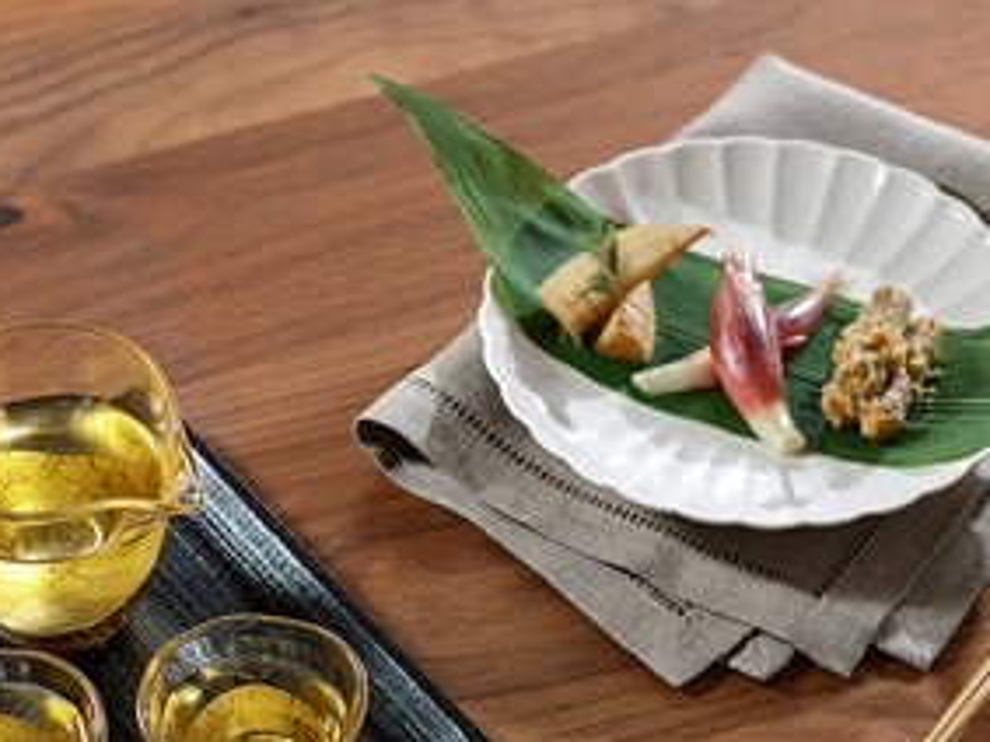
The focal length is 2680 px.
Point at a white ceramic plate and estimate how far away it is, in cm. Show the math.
Position in the image: (788, 243)
Edges: (557, 453), (956, 201)
Span in the image = √((956 - 557)² + (453 - 201)²) = 472 px
True span ≈ 17.3 cm
Distance from the camera = focal length × true span / span in the image = 2680 × 17.3 / 472 = 98.2 cm
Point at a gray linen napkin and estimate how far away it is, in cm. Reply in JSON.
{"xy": [806, 568], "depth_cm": 90.3}
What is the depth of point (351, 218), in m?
1.050
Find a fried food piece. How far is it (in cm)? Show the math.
Position in the image: (883, 365)
Edges: (858, 425), (907, 295)
Span in the image = √((907 - 858)² + (425 - 295)²) = 139 px
True span ≈ 4.8 cm
Distance from the camera = focal length × true span / span in the image = 2680 × 4.8 / 139 = 92.5 cm
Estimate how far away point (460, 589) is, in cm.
90.9
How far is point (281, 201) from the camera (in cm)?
105.9
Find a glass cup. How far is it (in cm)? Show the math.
Position in the image: (50, 477)
Edges: (29, 323), (75, 649)
Span in the image = √((75 - 29)² + (649 - 323)²) = 329 px
True span ≈ 10.6 cm
Distance from the camera = focal length × true span / span in the image = 2680 × 10.6 / 329 = 86.3 cm
